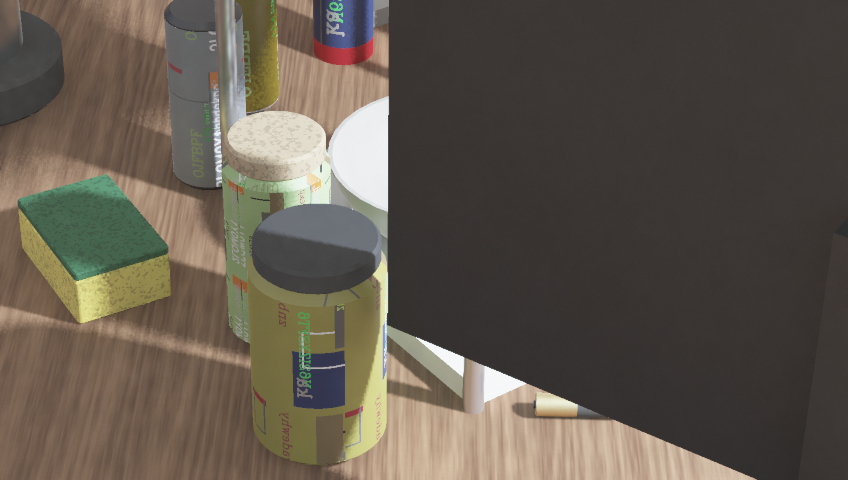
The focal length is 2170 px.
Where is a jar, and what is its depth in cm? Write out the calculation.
Position in the image: (318, 333)
Endpoints: (317, 203), (317, 464)
Apparent size = 464 - 203 = 261 px
Real size ≈ 15.4 cm
Distance = focal length × real size / apparent size = 2170 × 15.4 / 261 = 128.0 cm
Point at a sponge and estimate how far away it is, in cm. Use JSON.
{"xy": [94, 248], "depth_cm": 140.0}
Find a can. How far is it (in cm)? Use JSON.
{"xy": [197, 90], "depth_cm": 148.3}
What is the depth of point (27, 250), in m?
1.46
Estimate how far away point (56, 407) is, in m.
1.33
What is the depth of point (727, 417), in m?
1.12
